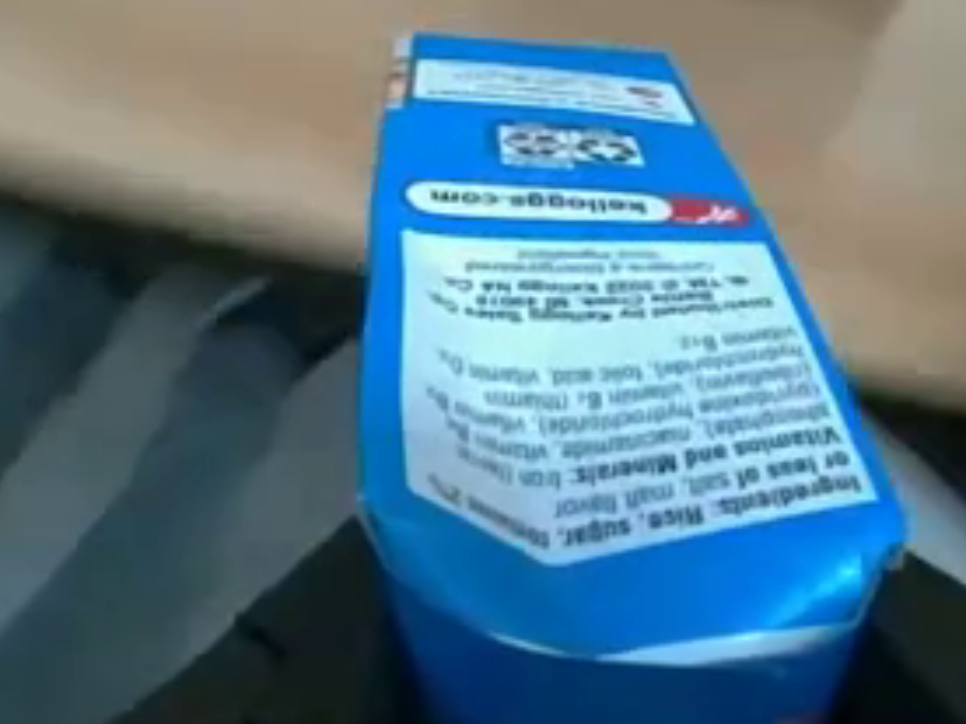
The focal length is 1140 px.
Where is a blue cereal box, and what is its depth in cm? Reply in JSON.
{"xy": [610, 372], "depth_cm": 9.1}
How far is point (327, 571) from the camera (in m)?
0.081
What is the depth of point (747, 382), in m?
0.091
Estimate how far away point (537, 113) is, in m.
0.135
